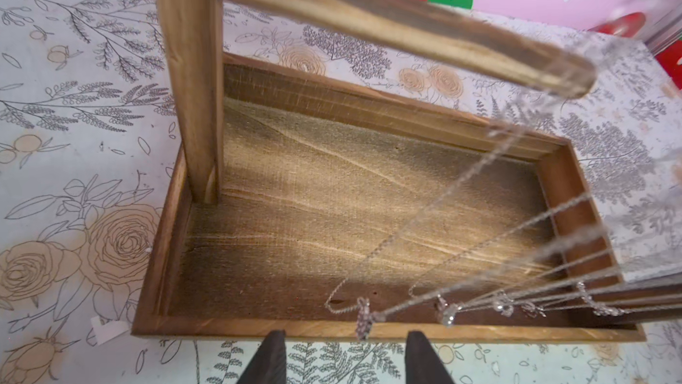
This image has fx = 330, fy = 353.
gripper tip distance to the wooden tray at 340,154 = 15.0 cm
